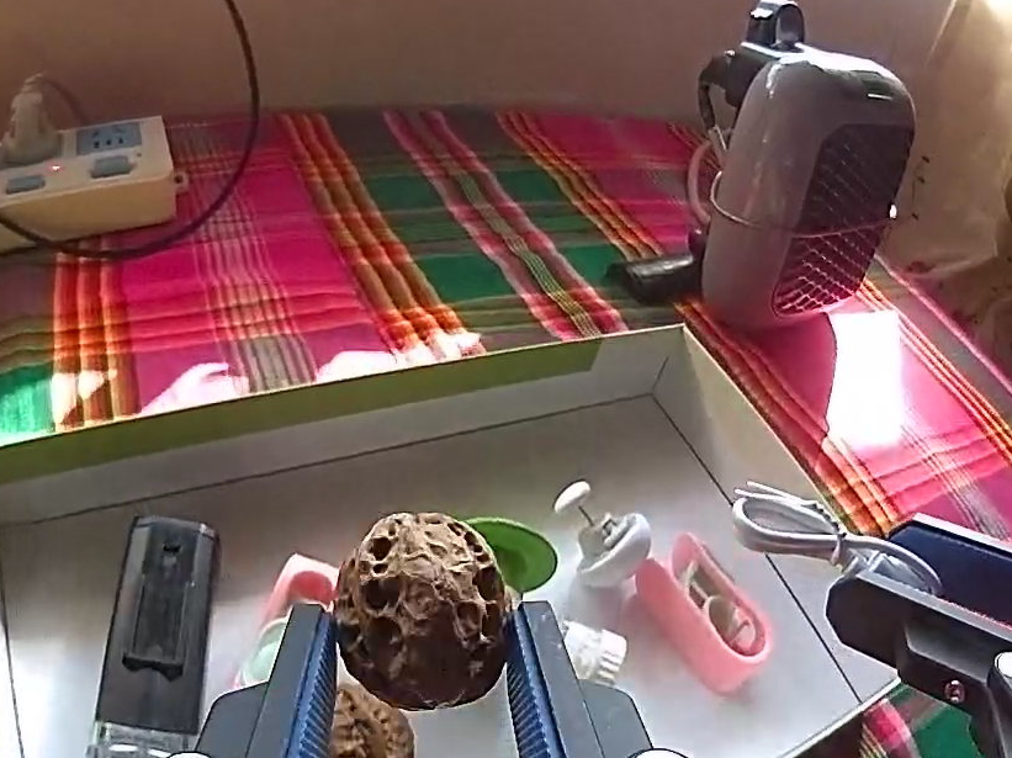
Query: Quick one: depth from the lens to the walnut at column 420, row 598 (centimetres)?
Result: roughly 10.8 cm
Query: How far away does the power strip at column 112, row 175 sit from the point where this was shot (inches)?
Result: roughly 12.2 in
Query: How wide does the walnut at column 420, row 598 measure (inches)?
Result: roughly 1.1 in
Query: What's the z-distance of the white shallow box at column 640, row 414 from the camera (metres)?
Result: roughly 0.274 m
